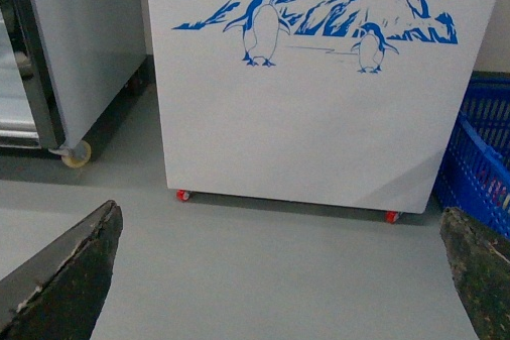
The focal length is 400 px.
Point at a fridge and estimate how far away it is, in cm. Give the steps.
Location: (320, 14)
Edges: (153, 49), (478, 49)
Apparent size = 478 - 153 = 325 px
True size: about 49.3 cm
Depth = focal length * true size / apparent size = 400 * 49.3 / 325 = 60.7 cm
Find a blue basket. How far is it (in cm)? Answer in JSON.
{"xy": [503, 171], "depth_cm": 63.8}
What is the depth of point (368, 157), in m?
0.698
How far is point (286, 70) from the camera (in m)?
0.635
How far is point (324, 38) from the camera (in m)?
0.601
